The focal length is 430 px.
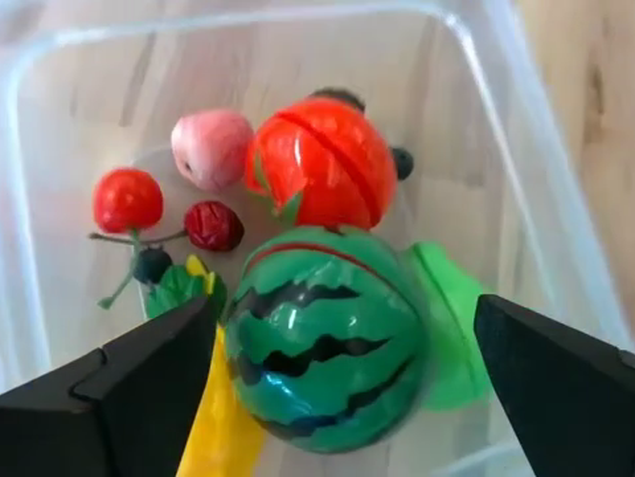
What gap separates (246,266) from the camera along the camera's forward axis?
0.407 ft

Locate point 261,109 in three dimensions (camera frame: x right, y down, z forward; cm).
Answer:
(-2.6, -5.8, 19.5)

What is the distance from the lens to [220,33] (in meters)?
0.199

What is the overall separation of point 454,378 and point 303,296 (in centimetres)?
6.1

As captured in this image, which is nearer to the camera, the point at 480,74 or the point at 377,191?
the point at 377,191

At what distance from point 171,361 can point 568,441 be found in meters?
0.073

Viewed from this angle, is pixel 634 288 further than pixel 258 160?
Yes

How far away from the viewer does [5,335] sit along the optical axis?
157 millimetres

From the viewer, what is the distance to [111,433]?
0.060 metres

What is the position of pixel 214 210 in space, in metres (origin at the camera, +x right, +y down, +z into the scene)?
(-0.040, -0.011, 0.168)

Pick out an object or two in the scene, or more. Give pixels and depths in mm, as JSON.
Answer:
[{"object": "red tomato", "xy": [320, 162], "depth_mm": 145}, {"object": "dark red berry", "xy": [214, 227], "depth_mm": 167}, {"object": "striped watermelon", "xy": [324, 337], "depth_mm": 104}, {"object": "small red cherry", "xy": [127, 200], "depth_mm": 153}]

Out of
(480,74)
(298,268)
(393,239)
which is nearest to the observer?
(298,268)

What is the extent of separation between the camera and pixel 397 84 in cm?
21.2

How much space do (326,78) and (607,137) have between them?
0.514 ft

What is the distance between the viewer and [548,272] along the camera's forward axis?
206 millimetres

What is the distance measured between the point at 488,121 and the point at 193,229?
0.155 m

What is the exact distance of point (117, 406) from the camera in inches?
2.42

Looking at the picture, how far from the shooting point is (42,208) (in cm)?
16.8
